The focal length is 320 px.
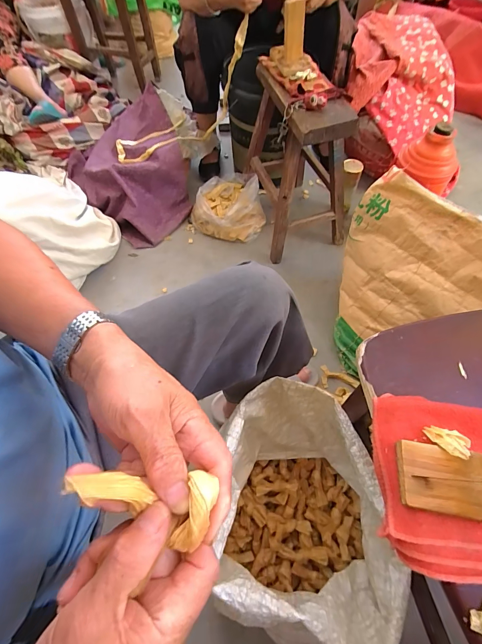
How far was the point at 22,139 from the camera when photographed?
1297 mm

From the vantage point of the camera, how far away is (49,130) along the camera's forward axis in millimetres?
1333

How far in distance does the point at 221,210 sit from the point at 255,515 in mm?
913

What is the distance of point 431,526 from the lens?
0.31 m

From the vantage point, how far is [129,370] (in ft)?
0.77

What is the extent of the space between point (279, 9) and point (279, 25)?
82 mm

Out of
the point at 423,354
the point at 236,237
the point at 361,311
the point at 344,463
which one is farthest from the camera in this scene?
the point at 236,237

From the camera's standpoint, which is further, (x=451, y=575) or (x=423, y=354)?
(x=423, y=354)

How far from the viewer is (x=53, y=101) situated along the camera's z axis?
1401 mm

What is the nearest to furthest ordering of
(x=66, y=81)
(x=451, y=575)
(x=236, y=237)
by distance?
(x=451, y=575), (x=236, y=237), (x=66, y=81)

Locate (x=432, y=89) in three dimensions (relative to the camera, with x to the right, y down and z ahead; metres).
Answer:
(0.665, -0.808, 1.064)

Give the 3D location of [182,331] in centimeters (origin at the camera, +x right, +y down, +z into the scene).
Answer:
(-7.3, 1.2, 40.3)

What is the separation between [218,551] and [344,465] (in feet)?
0.96

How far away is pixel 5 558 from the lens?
24.5cm

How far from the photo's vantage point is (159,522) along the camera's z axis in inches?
7.74

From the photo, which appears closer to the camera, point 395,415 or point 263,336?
point 395,415

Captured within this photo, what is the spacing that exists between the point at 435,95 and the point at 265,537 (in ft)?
4.65

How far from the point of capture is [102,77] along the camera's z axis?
157.3 cm

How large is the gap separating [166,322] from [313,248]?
2.752 feet

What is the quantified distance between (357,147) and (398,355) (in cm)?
105.8

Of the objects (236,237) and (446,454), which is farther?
(236,237)

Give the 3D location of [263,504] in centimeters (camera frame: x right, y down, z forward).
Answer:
(4.4, 34.8, 62.6)

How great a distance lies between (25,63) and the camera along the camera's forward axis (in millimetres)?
1399
